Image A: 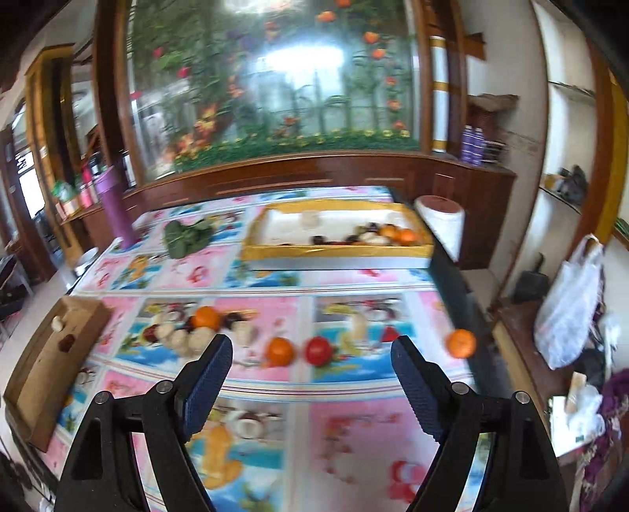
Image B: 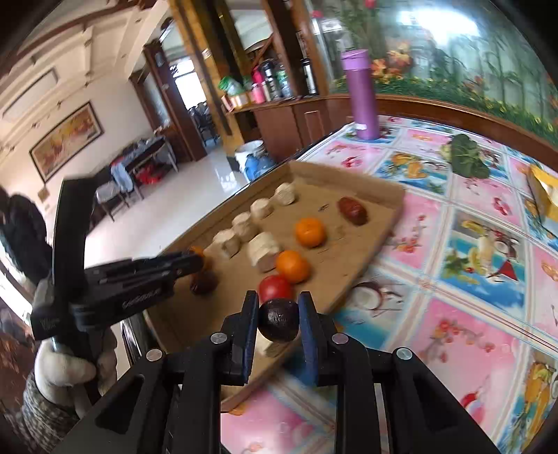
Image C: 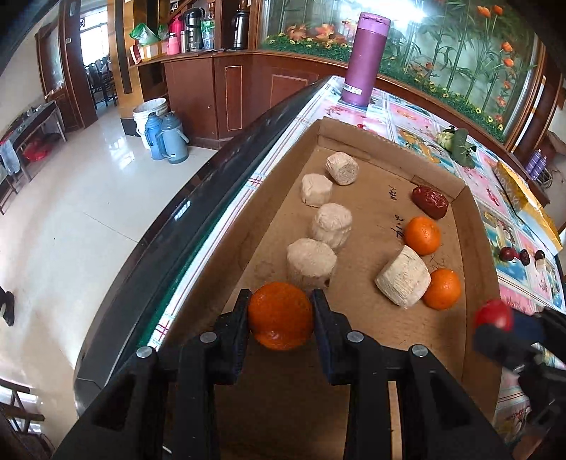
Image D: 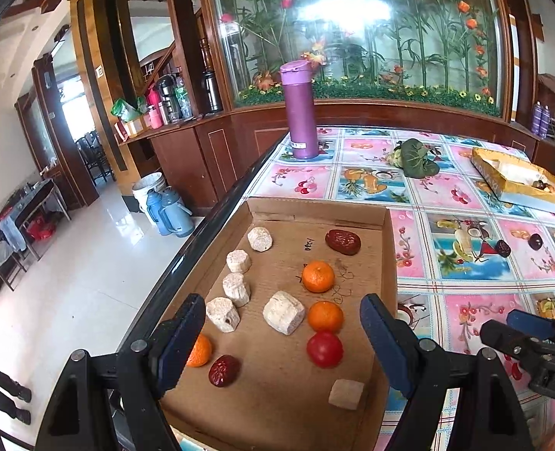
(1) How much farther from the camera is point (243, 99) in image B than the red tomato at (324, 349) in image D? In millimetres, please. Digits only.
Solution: 1442
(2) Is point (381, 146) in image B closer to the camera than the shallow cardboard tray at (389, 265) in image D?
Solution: No
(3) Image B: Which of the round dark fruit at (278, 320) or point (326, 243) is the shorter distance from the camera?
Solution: round dark fruit at (278, 320)
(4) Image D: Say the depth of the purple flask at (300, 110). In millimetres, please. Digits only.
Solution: 454
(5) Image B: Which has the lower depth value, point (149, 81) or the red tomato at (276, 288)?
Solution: red tomato at (276, 288)
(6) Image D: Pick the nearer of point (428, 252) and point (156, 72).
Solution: point (428, 252)
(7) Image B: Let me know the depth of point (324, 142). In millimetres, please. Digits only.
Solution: 446
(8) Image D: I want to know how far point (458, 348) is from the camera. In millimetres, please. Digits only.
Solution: 153
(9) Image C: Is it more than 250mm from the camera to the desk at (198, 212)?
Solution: No
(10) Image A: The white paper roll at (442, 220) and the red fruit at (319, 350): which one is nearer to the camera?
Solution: red fruit
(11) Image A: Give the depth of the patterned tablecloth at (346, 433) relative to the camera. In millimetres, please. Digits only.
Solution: 183
